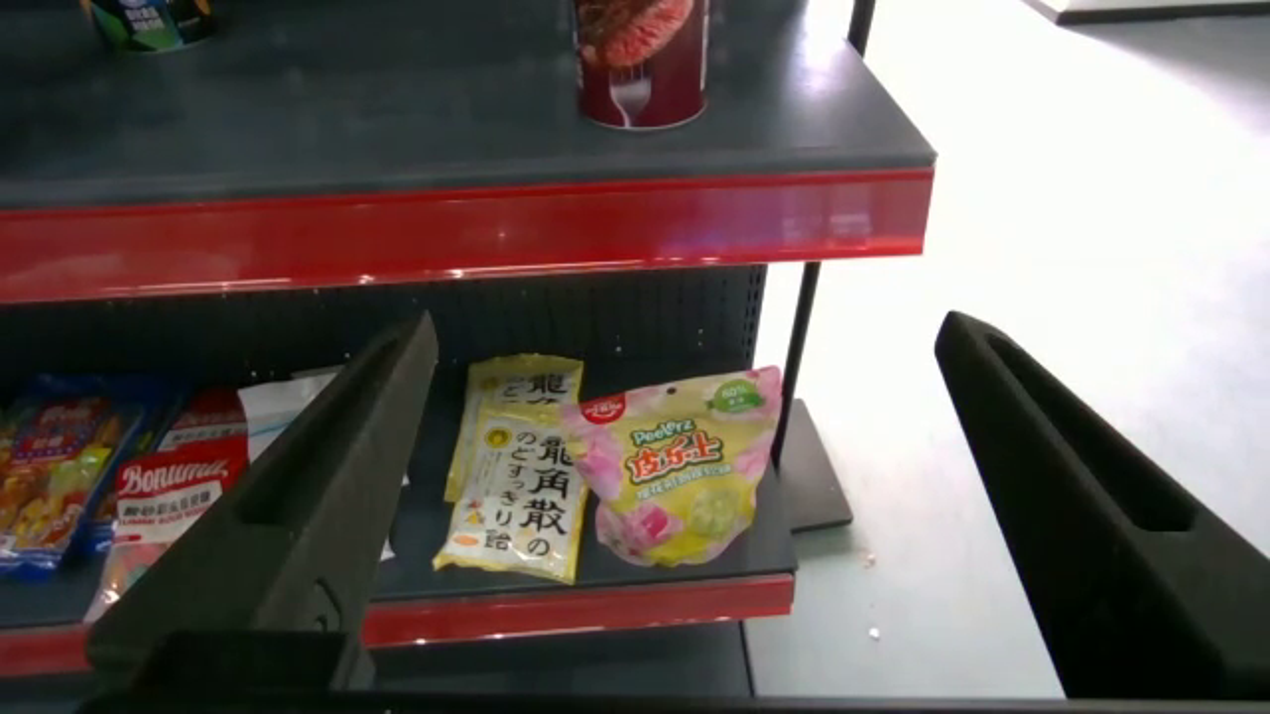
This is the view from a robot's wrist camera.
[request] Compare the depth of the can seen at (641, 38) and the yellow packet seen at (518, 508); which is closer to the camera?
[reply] The can.
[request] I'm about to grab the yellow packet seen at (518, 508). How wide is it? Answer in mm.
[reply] 121 mm.
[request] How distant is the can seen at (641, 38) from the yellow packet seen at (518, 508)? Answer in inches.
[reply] 18.3 in.
